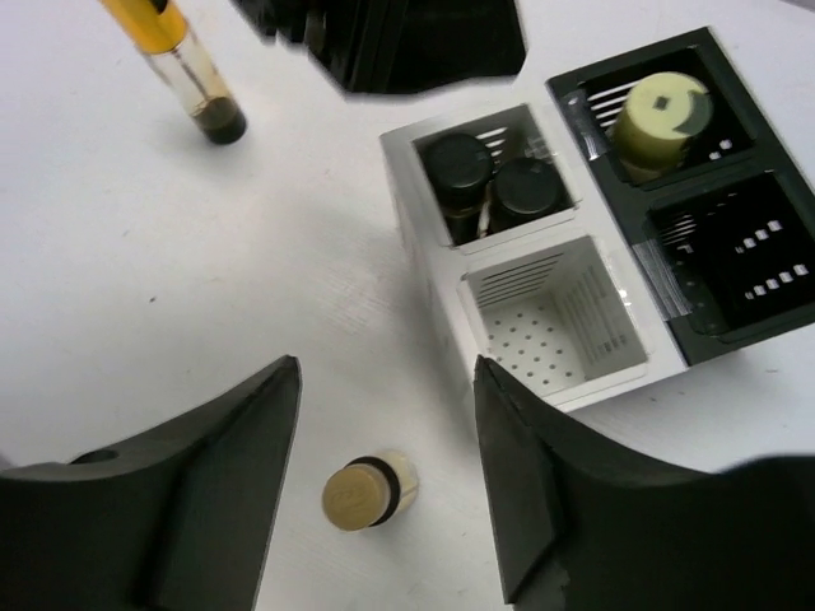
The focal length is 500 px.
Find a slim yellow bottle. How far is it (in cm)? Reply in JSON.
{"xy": [157, 26], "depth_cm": 33.4}
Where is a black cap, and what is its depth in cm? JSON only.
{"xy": [527, 187], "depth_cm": 28.3}
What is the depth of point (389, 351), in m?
0.397
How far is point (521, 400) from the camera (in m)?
0.108
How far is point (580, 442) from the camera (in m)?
0.084
